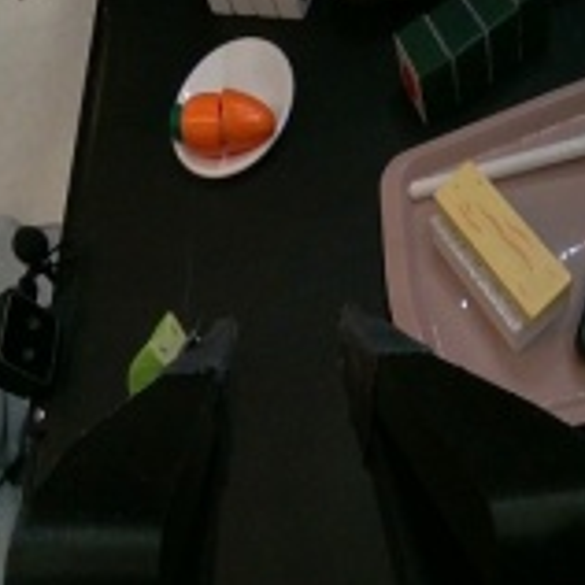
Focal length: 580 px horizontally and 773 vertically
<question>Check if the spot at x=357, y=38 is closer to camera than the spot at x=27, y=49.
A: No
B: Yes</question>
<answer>B</answer>
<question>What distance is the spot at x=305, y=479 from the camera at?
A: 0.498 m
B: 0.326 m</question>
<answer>B</answer>
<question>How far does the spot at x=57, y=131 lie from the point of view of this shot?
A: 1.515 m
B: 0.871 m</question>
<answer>A</answer>
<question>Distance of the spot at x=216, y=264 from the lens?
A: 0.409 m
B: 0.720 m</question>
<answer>A</answer>
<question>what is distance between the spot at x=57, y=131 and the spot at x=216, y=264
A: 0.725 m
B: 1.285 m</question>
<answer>B</answer>
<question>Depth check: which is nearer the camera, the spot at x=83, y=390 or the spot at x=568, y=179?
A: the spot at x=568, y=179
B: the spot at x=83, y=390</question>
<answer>A</answer>
